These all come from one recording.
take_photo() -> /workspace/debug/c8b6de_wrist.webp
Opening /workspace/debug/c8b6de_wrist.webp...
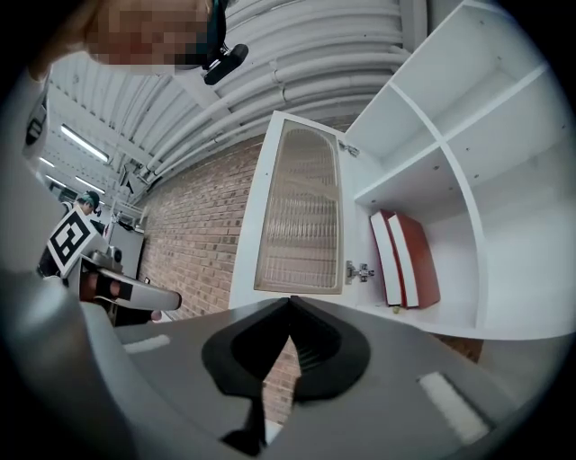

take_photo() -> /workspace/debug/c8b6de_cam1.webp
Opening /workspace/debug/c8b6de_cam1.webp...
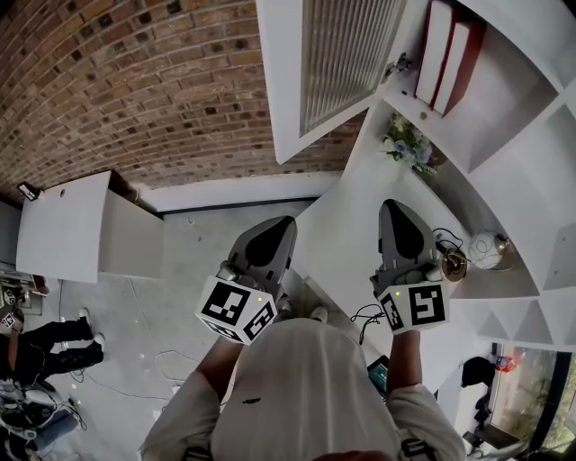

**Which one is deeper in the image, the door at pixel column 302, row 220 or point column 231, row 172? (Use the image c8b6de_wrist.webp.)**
Point column 231, row 172

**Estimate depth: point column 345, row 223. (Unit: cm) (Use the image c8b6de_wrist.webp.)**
36.0 cm

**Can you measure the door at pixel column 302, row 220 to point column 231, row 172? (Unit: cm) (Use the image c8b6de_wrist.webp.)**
106.8 cm

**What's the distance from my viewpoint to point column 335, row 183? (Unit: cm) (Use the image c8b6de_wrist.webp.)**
38.9 cm

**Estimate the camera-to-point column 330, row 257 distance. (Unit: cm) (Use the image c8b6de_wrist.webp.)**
32.1 cm

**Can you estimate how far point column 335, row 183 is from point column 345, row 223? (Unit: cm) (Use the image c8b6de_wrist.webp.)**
12.7 cm

